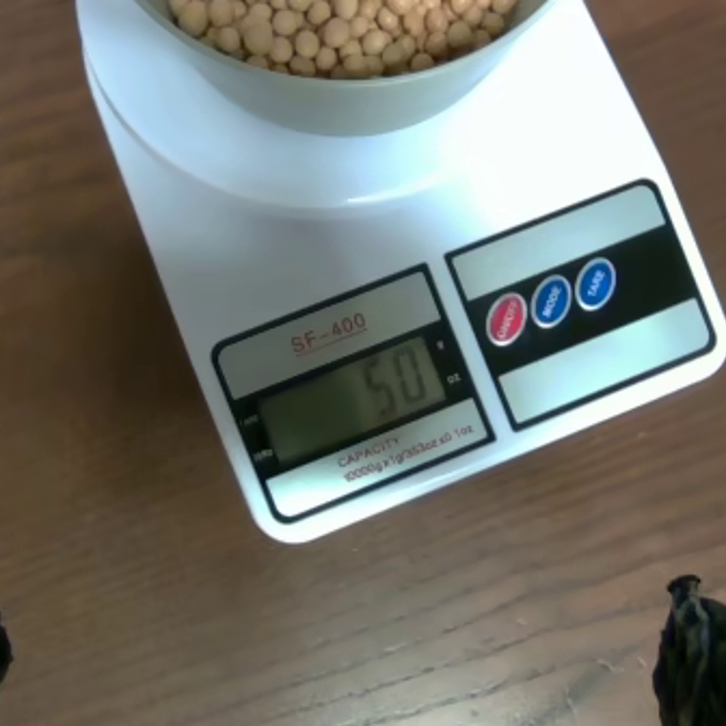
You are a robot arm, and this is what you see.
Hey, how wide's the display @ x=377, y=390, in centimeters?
2.1 cm.
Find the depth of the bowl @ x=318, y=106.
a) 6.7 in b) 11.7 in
a
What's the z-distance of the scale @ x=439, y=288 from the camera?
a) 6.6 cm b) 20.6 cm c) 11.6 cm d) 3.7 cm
b
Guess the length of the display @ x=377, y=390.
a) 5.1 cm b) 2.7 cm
a
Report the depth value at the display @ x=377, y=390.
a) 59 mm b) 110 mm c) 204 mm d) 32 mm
c
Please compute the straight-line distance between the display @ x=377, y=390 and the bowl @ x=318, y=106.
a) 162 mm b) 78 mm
b
